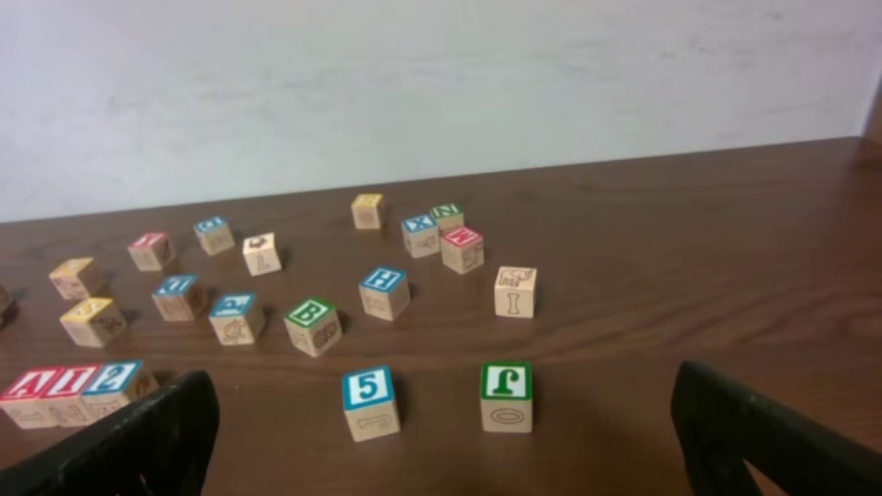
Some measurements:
> Advance the TCP 280 mm along its approach direction: would it remain short of the pale picture cube at 310,318? Reply YES or NO.
NO
> What side-to-side motion aligns the claw with the pale picture cube at 310,318?
left: 97 mm
